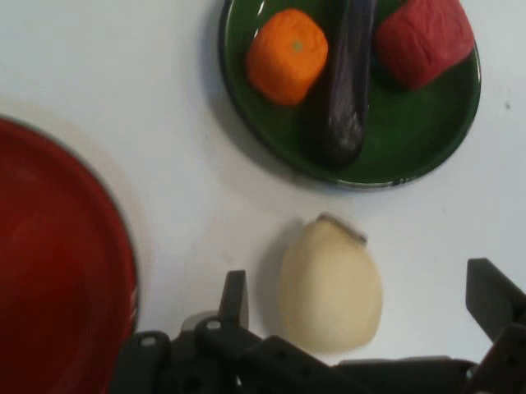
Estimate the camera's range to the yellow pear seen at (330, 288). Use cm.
approximately 32.5 cm
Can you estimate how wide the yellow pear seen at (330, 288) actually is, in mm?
approximately 71 mm
